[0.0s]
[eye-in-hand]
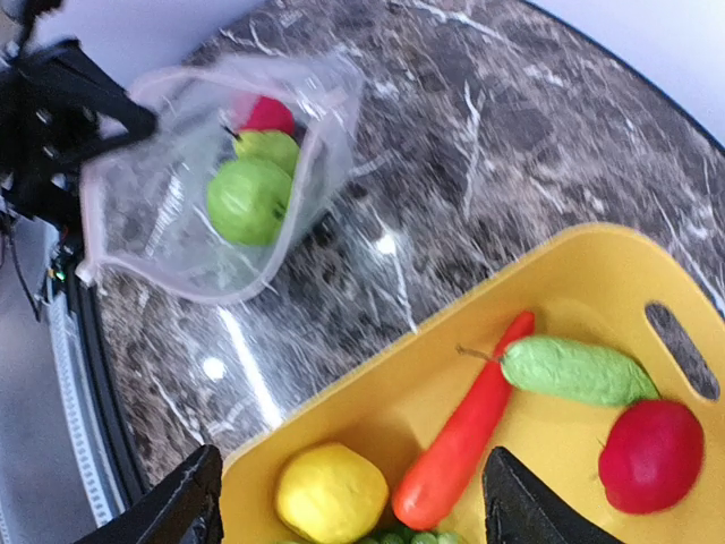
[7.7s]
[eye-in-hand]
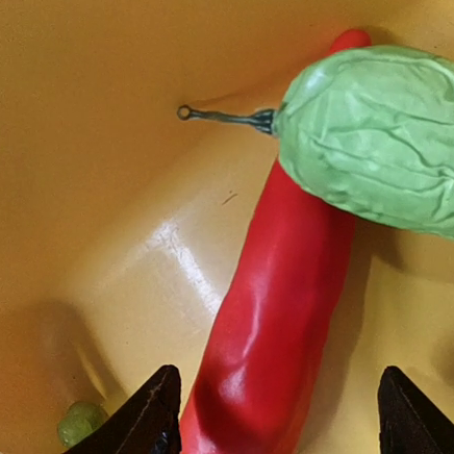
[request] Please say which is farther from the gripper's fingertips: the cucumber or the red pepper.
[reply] The cucumber
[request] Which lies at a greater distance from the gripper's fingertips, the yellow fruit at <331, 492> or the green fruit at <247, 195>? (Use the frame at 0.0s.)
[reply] The green fruit
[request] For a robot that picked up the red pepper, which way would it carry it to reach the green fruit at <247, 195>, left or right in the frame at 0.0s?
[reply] Left
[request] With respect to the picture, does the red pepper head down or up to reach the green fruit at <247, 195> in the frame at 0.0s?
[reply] Up
